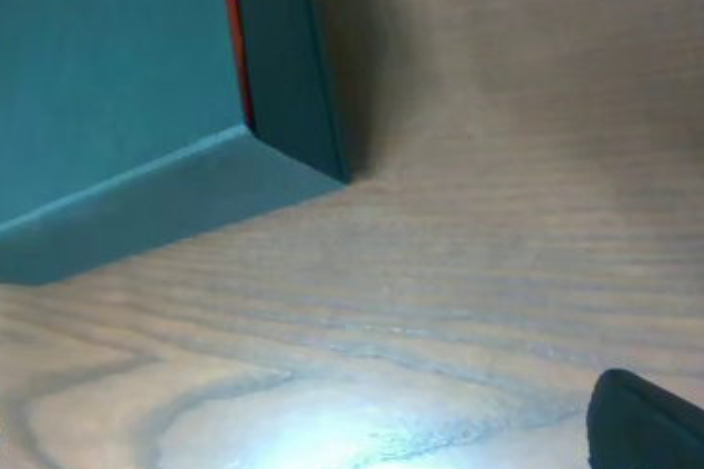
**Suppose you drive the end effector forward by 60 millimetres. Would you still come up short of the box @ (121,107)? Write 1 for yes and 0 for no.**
1

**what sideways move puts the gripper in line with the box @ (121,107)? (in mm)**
left: 60

